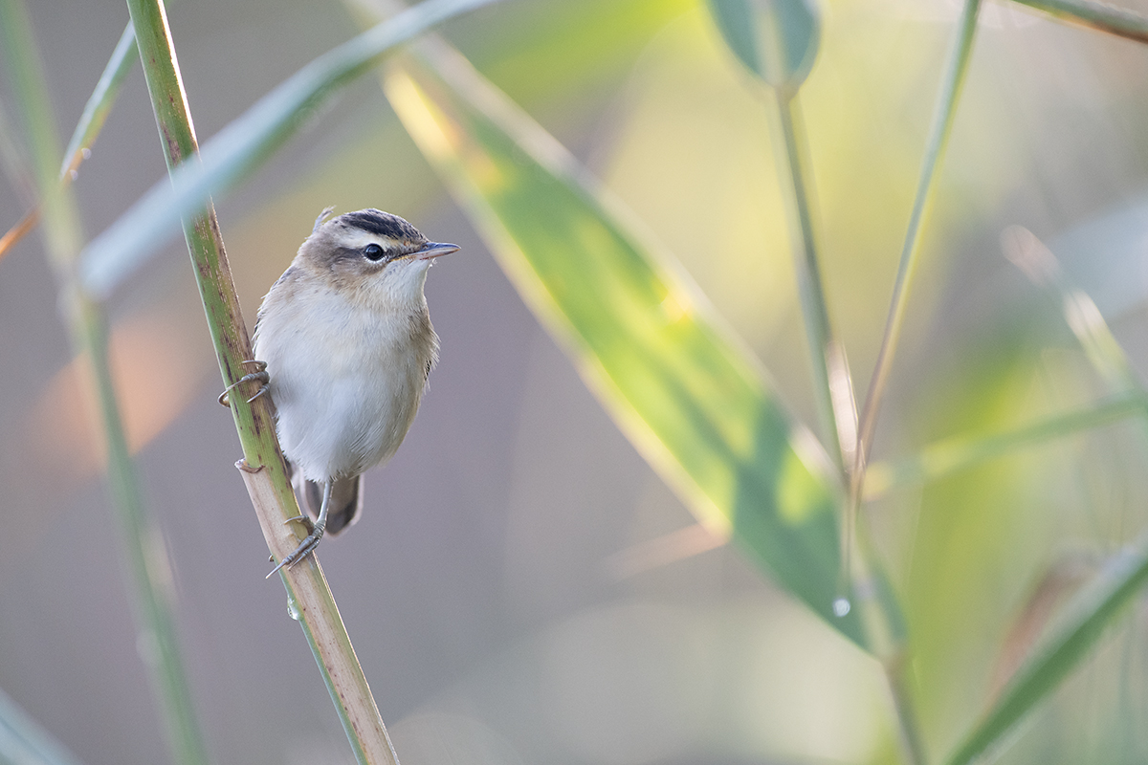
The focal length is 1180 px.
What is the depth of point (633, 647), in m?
0.524
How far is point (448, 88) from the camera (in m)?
0.288
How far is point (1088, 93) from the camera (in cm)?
42.7
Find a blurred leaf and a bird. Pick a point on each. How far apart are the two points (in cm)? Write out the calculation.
Blurred leaf: pixel (632, 331), depth ≈ 29.6 cm
Bird: pixel (344, 360), depth ≈ 35.9 cm
Gap across the image ≈ 8.4 cm
Depth gap = 35.9 - 29.6 = 6.3 cm
Straight-line distance = √(gap across the image² + depth gap²) = √(8.4² + 6.3²) = 10.5 cm
